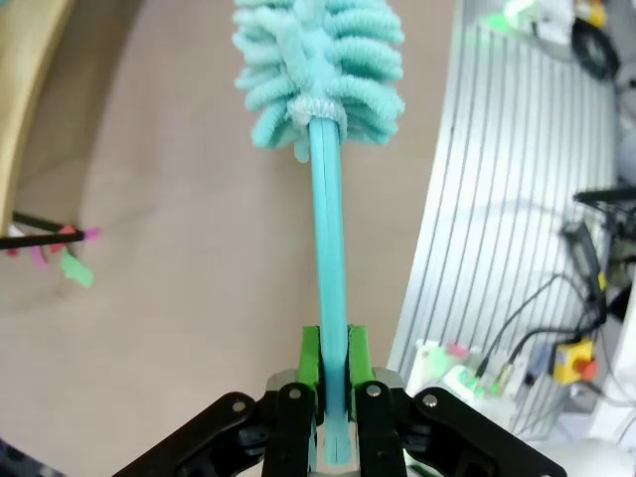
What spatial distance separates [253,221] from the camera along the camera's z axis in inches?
15.52

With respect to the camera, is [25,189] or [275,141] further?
[25,189]

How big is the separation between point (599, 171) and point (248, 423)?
0.815 meters

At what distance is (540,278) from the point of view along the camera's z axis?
0.588m

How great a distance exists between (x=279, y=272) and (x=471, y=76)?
0.477 metres

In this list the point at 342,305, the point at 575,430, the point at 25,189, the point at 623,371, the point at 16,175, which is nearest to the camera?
the point at 342,305

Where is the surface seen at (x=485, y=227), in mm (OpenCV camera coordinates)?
(275, -30, 573)

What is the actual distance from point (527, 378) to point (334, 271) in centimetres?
66.5

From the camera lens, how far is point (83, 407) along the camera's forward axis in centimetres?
38.3

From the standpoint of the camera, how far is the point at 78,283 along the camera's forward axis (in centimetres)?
37.4

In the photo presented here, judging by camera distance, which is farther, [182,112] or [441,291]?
[441,291]

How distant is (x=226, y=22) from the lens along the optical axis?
1.228 feet

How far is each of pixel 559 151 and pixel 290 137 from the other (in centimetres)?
67.1

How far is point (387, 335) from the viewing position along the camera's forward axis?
41.9cm

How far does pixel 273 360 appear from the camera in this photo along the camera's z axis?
0.406 metres

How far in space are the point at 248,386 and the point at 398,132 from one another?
0.350 metres

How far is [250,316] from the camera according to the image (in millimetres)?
400

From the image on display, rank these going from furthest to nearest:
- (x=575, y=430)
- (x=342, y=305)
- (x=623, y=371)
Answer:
(x=575, y=430) > (x=623, y=371) > (x=342, y=305)

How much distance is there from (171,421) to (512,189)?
25.43 inches

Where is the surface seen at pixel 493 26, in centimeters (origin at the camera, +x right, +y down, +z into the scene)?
(32.5, -41.9, 54.9)

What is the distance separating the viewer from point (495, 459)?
0.075 meters

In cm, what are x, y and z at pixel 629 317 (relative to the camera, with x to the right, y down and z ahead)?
(58.2, 13.8, 49.9)
